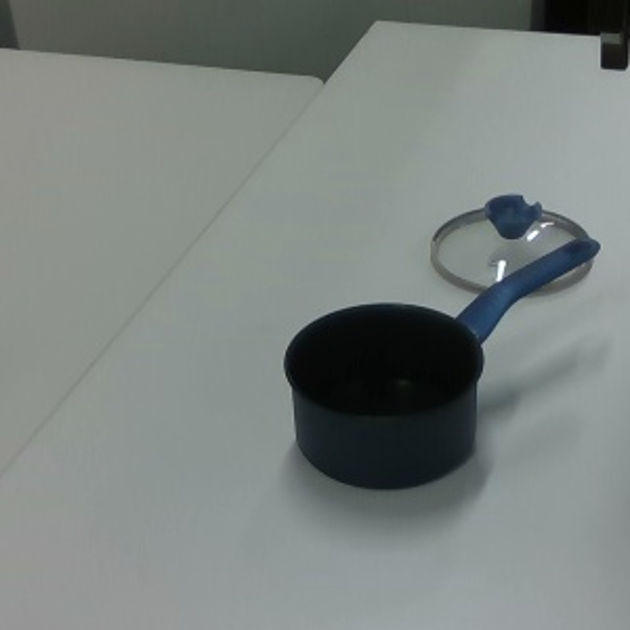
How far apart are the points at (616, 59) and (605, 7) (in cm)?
4.2
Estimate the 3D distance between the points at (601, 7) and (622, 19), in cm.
2.8
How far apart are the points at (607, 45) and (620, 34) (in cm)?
1.3
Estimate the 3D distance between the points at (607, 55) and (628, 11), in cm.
4.0
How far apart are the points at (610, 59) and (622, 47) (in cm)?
1.4
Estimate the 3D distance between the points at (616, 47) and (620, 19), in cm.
3.5
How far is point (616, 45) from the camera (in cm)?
102.4
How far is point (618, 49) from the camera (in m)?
1.025
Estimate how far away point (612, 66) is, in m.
1.039
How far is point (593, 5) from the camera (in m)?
0.995
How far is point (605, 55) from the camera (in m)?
1.034
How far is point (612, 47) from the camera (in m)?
1.026
